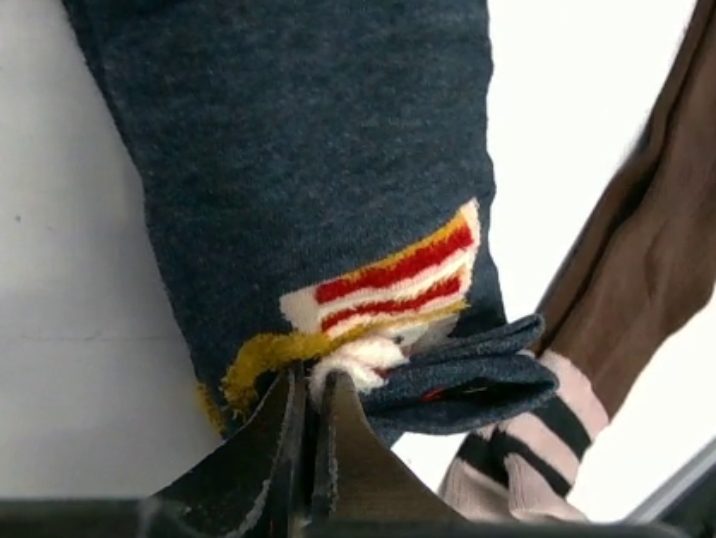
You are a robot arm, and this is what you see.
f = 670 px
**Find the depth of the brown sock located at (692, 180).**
0.239 meters or so.

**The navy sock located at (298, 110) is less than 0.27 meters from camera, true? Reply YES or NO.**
YES

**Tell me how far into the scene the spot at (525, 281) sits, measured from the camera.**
It's about 0.205 meters away.

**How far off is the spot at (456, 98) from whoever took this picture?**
It's roughly 0.135 meters from the lens.

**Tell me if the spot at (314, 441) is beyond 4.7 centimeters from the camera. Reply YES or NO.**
YES

